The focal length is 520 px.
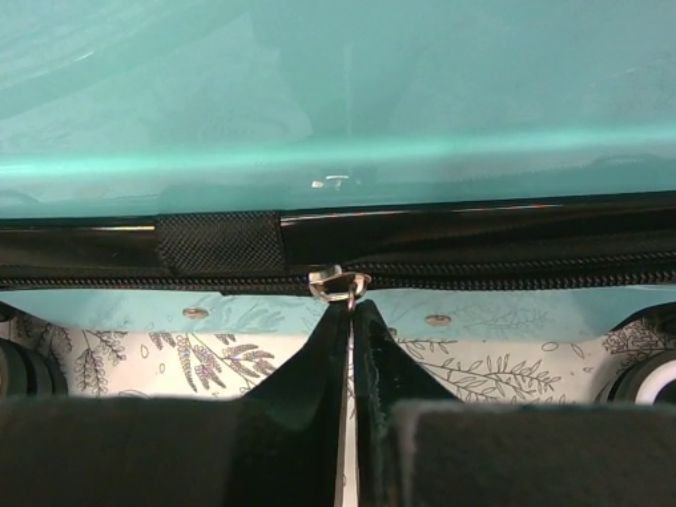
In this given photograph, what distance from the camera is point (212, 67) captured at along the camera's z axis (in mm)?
90

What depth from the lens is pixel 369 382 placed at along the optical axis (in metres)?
0.09

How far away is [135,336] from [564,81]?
9.12 inches

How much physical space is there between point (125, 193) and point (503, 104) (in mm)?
84

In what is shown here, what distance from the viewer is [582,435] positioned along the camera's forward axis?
0.03 meters

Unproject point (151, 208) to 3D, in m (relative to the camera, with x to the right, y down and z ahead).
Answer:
(-0.044, -0.011, 0.124)

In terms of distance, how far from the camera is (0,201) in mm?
126

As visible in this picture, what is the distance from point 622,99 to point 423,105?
0.115 feet

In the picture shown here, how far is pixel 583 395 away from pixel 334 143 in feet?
0.60

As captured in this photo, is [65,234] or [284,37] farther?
[65,234]

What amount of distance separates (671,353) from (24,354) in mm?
259

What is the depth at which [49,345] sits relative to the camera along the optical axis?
26.3 cm

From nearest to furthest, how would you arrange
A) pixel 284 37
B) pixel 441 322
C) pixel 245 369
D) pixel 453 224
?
pixel 284 37, pixel 453 224, pixel 441 322, pixel 245 369

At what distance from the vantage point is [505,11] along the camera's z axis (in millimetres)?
78

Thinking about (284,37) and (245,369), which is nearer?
(284,37)

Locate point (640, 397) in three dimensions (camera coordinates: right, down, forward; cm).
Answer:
(10.6, 5.0, 17.7)

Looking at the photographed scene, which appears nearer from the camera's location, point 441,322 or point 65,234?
point 65,234

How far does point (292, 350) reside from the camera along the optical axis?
0.810 feet

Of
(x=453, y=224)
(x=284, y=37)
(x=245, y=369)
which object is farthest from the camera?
(x=245, y=369)

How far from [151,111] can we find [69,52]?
0.053 feet

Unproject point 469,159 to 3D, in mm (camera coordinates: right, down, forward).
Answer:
(27, -19, 105)

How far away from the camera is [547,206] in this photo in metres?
0.11

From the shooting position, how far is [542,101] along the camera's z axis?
92 mm
